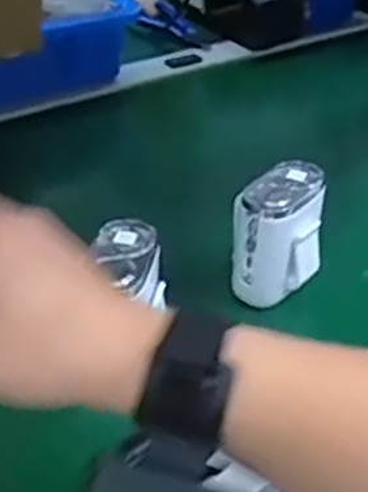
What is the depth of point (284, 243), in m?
0.54
